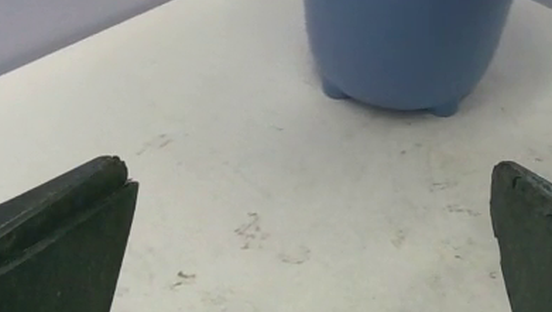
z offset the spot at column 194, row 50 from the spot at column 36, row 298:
60.7 cm
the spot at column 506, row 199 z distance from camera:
13.4 cm
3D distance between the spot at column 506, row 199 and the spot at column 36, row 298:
9.6 cm
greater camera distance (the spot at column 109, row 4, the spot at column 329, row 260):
The spot at column 109, row 4
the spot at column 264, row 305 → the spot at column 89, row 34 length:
42.5 cm
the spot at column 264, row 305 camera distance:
48.6 cm
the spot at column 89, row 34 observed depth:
74.4 cm
